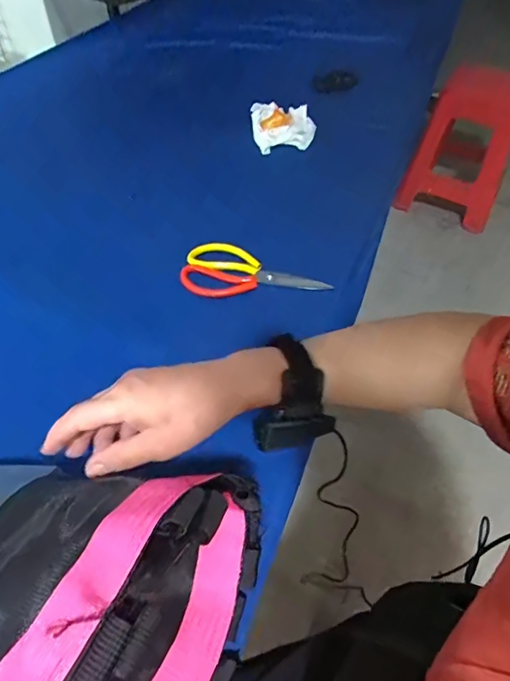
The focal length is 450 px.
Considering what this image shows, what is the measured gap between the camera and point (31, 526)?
0.311 m

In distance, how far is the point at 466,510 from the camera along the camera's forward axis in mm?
1283

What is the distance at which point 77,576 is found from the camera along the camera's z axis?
0.247 m

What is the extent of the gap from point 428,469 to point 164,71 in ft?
3.909

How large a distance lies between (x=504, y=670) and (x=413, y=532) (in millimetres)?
1222

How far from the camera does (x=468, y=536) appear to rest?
1289 mm

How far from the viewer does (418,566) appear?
1.315m

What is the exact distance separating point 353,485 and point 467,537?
1.134 feet

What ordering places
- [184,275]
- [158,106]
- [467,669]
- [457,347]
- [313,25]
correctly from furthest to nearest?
[158,106] → [313,25] → [184,275] → [457,347] → [467,669]

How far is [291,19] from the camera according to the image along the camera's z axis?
871mm

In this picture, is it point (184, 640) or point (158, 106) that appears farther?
point (158, 106)

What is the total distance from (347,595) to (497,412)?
2.724 ft

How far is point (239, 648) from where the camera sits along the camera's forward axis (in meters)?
0.364

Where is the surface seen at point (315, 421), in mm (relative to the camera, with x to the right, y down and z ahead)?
(52, 70, 393)

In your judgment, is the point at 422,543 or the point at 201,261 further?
the point at 422,543

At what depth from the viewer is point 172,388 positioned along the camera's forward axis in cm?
35.4

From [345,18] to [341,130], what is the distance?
0.573 ft

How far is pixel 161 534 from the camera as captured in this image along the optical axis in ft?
0.854

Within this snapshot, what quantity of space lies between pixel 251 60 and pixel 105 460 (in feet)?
2.953

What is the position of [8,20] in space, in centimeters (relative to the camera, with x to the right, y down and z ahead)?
(-79.6, -103.2, 145.8)

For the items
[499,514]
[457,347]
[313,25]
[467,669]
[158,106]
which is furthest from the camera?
[499,514]

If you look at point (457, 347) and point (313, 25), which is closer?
point (457, 347)

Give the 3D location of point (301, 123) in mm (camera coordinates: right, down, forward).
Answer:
(95, -440, 919)
